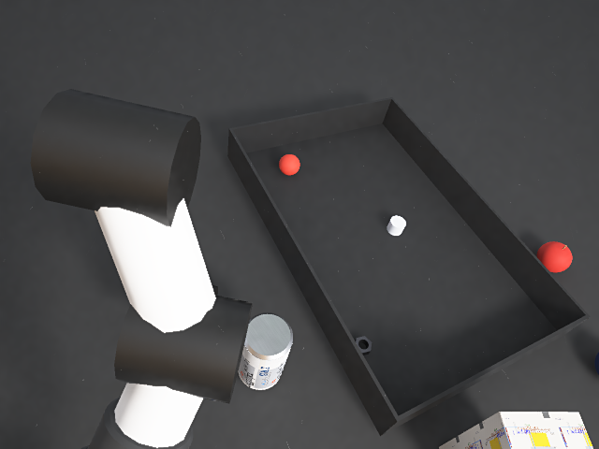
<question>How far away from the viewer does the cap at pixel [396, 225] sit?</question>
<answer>Looks like 87.0 centimetres.</answer>
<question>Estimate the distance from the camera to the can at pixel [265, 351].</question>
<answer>Roughly 57.6 centimetres from the viewpoint.</answer>
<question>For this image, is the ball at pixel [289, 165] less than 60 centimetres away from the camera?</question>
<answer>nope</answer>
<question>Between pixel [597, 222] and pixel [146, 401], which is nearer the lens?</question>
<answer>Pixel [146, 401], I think.</answer>
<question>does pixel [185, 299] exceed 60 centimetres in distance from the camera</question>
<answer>nope</answer>
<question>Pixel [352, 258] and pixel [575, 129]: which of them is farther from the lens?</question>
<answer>That's pixel [575, 129].</answer>
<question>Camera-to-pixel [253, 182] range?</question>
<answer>Maybe 85.2 centimetres.</answer>
